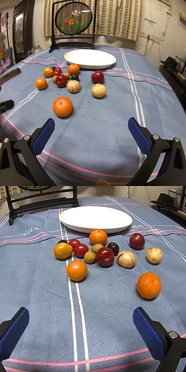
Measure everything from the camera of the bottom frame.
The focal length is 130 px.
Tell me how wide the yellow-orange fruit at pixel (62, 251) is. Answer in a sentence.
The yellow-orange fruit at pixel (62, 251) is approximately 4.1 centimetres in width.
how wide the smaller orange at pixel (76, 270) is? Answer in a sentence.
The smaller orange at pixel (76, 270) has a width of 3.7 centimetres.
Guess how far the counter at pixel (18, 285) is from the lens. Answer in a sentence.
The camera sees the counter at pixel (18, 285) at a depth of 23.0 centimetres.
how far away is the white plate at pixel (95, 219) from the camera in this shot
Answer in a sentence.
Measured from the camera, the white plate at pixel (95, 219) is 44.5 centimetres away.
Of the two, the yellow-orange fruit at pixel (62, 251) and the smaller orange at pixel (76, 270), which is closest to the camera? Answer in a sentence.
Between the smaller orange at pixel (76, 270) and the yellow-orange fruit at pixel (62, 251), the nearer to the camera turns out to be the smaller orange.
